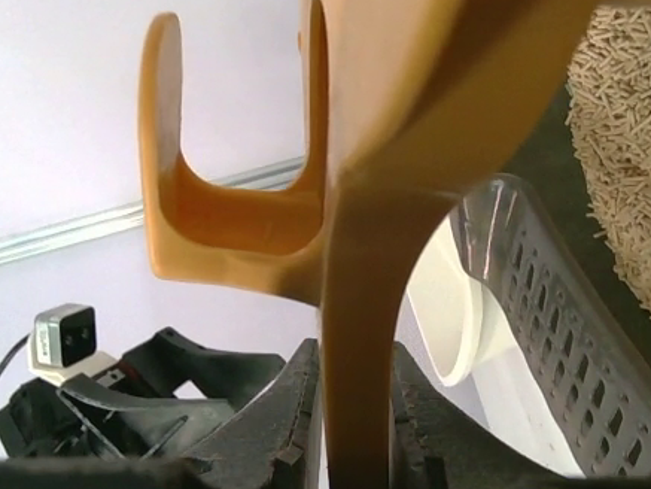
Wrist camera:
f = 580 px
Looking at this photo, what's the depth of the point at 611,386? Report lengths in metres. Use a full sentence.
The z-distance from the camera to the point at 611,386 is 0.159 meters.
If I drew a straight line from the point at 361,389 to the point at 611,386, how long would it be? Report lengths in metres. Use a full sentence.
Measured point to point, the point at 361,389 and the point at 611,386 are 0.107 meters apart.
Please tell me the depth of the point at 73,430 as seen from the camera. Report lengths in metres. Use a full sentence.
The distance between the lens and the point at 73,430 is 0.476 meters.
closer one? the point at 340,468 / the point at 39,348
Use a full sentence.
The point at 340,468 and the point at 39,348 differ in depth, and the closer of them is the point at 340,468.
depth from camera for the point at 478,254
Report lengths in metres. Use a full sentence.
The range from the camera to the point at 478,254 is 0.232 meters.
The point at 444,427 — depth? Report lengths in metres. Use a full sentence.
The estimated depth of the point at 444,427 from the camera is 0.091 meters.
